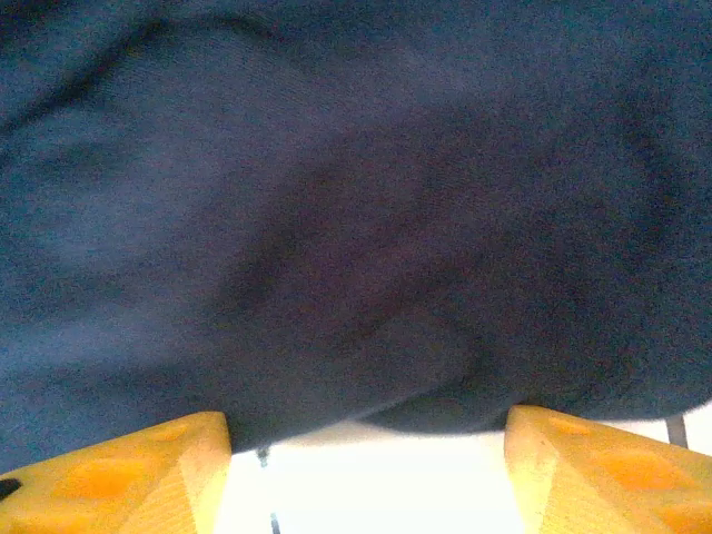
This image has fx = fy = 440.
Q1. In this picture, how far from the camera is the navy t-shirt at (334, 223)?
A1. 9.9 centimetres

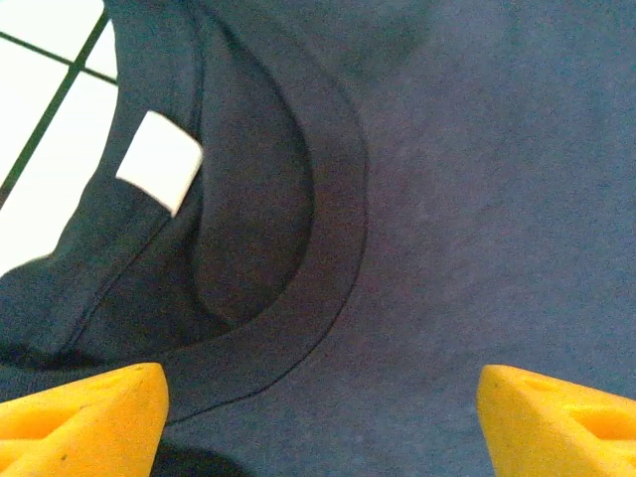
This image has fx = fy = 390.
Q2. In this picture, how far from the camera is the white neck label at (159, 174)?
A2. 14.3 centimetres

